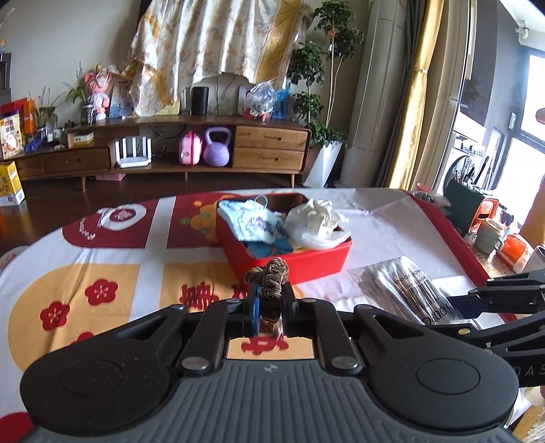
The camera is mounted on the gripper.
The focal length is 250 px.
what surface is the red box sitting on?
It's on a table covered with a cloth that has dark red medallion patterns.
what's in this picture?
A black gripper reaches over a patterned cloth toward a small brown patterned item, with a red box of crumpled cloths or bags behind it and a wooden desk and plants in the background.
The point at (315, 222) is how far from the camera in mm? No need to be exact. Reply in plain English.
376 millimetres, roughly.
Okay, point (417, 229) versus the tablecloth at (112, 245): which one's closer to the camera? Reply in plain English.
The tablecloth at (112, 245), by the look of it.
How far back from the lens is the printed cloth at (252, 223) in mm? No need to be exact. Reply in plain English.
Approximately 383 millimetres.
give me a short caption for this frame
Black gripper over a patterned tablecloth with a red box of crumpled items behind.
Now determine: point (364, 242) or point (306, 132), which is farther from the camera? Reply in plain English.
Point (306, 132) is deeper.
